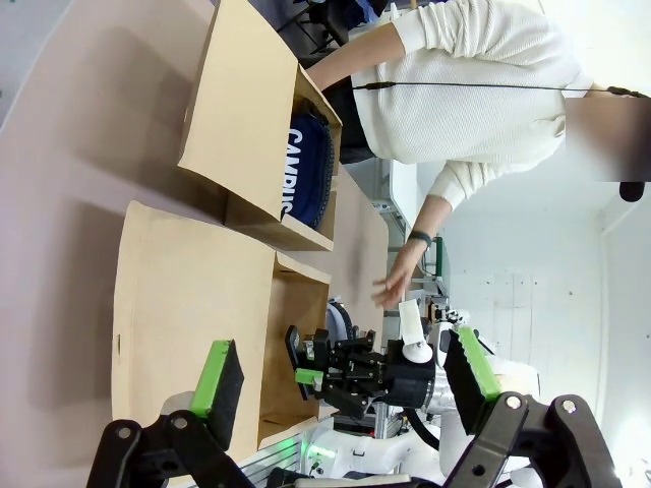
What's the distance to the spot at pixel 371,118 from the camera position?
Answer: Around 88 centimeters
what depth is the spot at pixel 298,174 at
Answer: Around 56 centimeters
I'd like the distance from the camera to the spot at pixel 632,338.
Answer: Around 220 centimeters
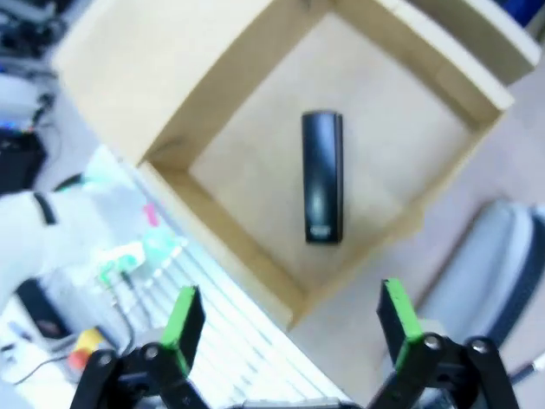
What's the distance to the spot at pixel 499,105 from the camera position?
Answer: Around 17 centimeters
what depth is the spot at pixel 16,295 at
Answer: Around 54 centimeters
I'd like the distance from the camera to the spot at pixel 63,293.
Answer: Around 59 centimeters
